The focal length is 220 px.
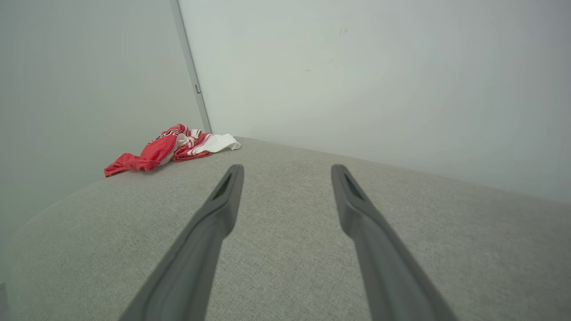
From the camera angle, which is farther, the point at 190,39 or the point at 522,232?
the point at 190,39

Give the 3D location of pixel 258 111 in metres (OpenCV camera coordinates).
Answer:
(-0.100, -0.176, 0.818)

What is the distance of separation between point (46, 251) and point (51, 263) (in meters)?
0.04

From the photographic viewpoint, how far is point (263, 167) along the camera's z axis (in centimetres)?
43.5

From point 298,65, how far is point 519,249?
60.7cm

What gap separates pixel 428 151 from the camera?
1.726ft

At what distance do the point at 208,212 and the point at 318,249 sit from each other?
0.642ft

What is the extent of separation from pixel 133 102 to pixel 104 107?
94mm

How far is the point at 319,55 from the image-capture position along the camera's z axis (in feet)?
1.96

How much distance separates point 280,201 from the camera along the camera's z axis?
32.7 cm

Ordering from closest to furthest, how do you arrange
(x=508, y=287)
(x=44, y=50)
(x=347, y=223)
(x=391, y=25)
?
(x=347, y=223), (x=508, y=287), (x=391, y=25), (x=44, y=50)

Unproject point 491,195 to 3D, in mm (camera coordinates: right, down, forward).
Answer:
(309, 55, 314)

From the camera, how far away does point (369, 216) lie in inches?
3.04

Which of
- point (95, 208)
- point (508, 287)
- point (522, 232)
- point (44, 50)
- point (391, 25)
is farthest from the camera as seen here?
point (44, 50)

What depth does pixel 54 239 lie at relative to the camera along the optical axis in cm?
31.8

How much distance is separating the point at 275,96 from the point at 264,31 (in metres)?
0.20

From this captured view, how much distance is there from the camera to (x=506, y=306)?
0.17 metres

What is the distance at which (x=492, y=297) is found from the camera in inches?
7.09

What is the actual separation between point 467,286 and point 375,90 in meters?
0.46

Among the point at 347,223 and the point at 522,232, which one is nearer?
the point at 347,223

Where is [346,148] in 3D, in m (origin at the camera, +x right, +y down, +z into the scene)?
(0.185, -0.029, 0.657)

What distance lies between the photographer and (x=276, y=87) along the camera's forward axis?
0.73 metres

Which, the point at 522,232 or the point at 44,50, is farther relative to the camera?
the point at 44,50
